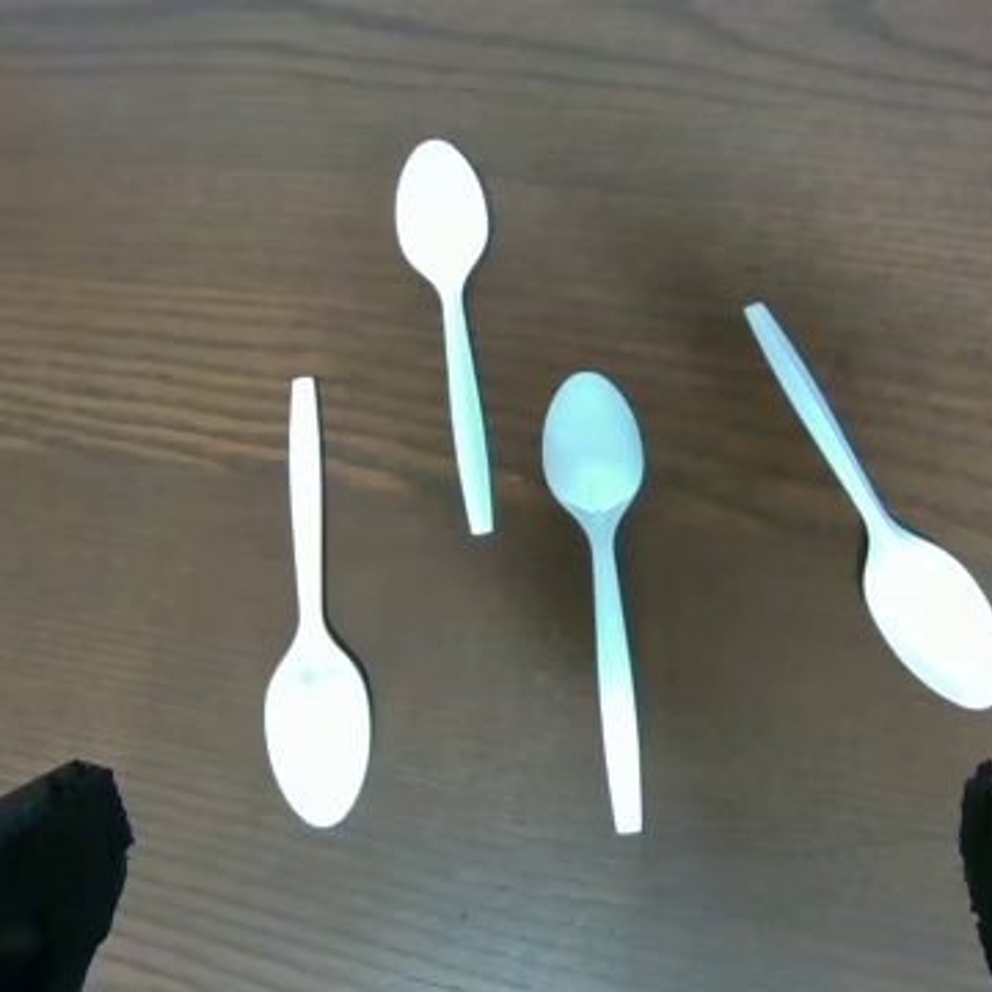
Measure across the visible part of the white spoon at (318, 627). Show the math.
Real span ≈ 15.5 cm
Edge pixels: (318, 411), (318, 825)
Apparent span = 825 − 411 = 414 px
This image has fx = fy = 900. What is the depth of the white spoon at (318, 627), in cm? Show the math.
Depth = focal length × real span ÷ apparent span = 900 × 15.5 ÷ 414 = 33.7 cm
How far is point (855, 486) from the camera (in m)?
0.323
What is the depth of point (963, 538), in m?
0.316
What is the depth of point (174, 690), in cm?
32.6
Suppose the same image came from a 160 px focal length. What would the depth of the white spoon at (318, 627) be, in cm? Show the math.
Depth = focal length × real span ÷ apparent span = 160 × 15.5 ÷ 414 = 6.0 cm
